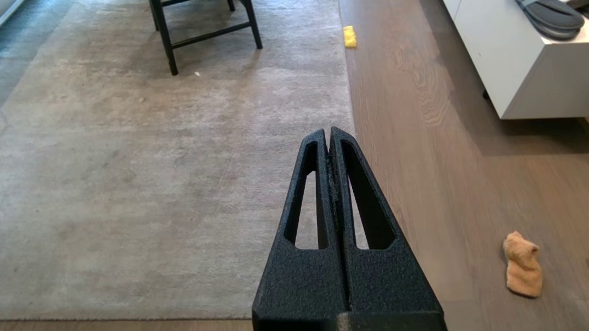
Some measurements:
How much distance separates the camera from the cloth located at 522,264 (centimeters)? That's 94.4 centimeters.
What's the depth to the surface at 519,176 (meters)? Roughly 1.165 meters.
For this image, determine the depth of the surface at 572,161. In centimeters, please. 119.3 centimeters or so.
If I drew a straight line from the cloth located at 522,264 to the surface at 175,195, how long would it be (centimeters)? 104.6 centimeters
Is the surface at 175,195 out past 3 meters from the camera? nope
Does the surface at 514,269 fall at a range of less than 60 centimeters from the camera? nope
